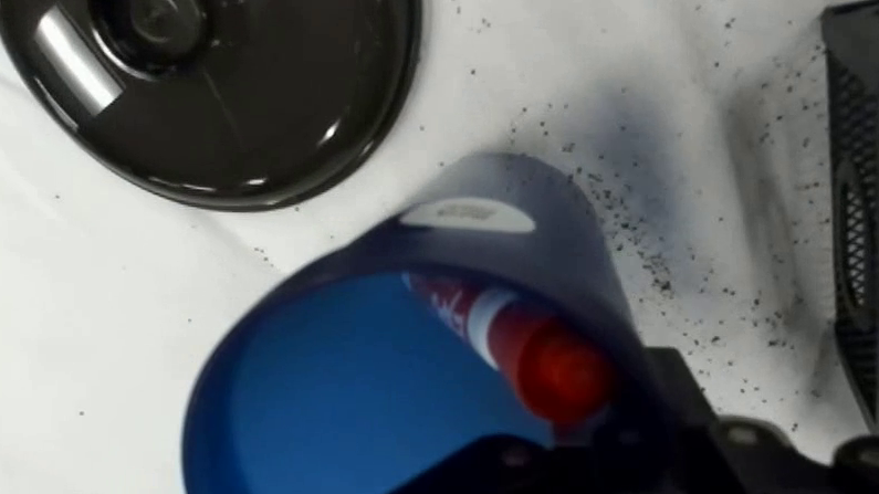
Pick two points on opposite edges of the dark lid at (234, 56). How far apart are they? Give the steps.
Real size ≈ 10.9 cm
Opposite edges: (10, 56), (417, 56)
Size in pixels = 417 − 10 = 407 px
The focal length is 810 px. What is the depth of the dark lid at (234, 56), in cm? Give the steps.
Distance from the camera = focal length × real size / size in pixels = 810 × 10.9 / 407 = 21.7 cm
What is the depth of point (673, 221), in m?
0.235
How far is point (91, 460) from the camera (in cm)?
30.8
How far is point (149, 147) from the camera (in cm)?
22.5
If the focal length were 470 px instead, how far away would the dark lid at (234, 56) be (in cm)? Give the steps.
Distance from the camera = focal length × real size / size in pixels = 470 × 10.9 / 407 = 12.6 cm
